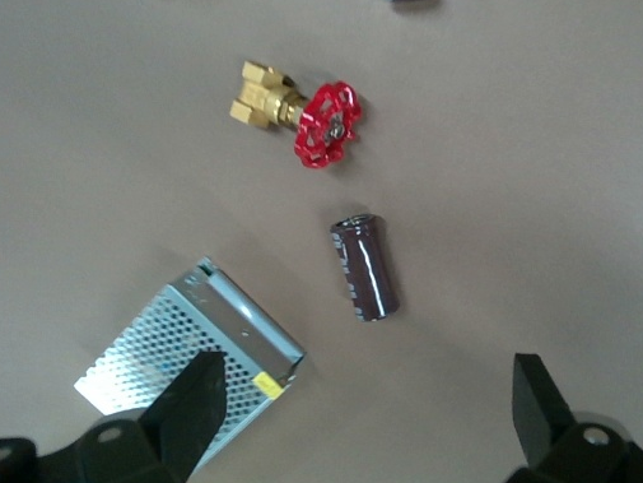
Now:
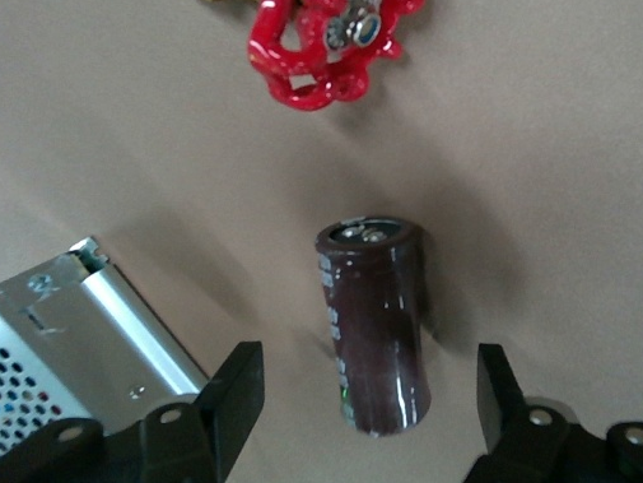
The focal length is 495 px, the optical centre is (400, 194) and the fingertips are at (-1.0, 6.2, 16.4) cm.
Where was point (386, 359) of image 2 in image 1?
[372, 279]
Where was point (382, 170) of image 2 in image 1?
[356, 192]
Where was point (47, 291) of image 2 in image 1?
[194, 283]
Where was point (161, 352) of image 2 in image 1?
[252, 313]
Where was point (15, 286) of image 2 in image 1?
[180, 281]
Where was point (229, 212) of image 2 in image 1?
[282, 228]
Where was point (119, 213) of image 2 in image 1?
[221, 240]
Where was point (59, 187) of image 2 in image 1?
[187, 233]
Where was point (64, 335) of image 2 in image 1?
[208, 303]
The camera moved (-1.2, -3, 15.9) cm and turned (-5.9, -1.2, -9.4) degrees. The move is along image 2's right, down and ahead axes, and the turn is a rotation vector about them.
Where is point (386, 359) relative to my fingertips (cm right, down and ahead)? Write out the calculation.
In image 1: (372, 279)
Lens distortion: small
Without the rotation = (372, 279) rotated by (5.9, 1.2, 9.4) degrees = (373, 223)
Parallax in y = 223 - 359 = -136 px
Pixels from centre = 223 - 194 = 29 px
Depth = (focal length * move down - pixels from centre * move ahead) / parallax = (495 * (-3) - 29 * 15.9) / (-136) = (-1485 - 461.1) / (-136) = -1946.1 / (-136) = 14.3 cm
Right of the camera = (x - centre x) * depth / focal length = (386 - 400) * 14.3 / 495 = -0.4 cm
Down from the camera = (y - centre y) * depth / focal length = (359 - 194) * 14.3 / 495 = 4.8 cm
Offset = (right, down, depth) - fingertips = (-0.4, 4.8, 14.3) - (-1.0, 6.2, 16.4) = (0.6, -1.4, -2.1) cm
If I closed now, would that point be between the fingertips? maybe
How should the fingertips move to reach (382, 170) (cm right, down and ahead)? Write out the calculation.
In image 1: (356, 192)
Lens distortion: small
Without the rotation = (356, 192) rotated by (5.9, 1.2, 9.4) degrees = (371, 135)
Parallax in y = 135 - 170 = -35 px
Pixels from centre = 135 - 194 = -59 px
Depth = (focal length * move down - pixels from centre * move ahead) / parallax = (495 * (-3) - (-59) * 15.9) / (-35) = (-1485 - (-938.1)) / (-35) = -546.9 / (-35) = 15.6 cm
Right of the camera = (x - centre x) * depth / focal length = (382 - 400) * 15.6 / 495 = -0.6 cm
Down from the camera = (y - centre y) * depth / focal length = (170 - 194) * 15.6 / 495 = -0.8 cm
Offset = (right, down, depth) - fingertips = (-0.6, -0.8, 15.6) - (-1.0, 6.2, 16.4) = (0.4, -7.0, -0.8) cm
If I closed now, would that point be between the fingertips? no
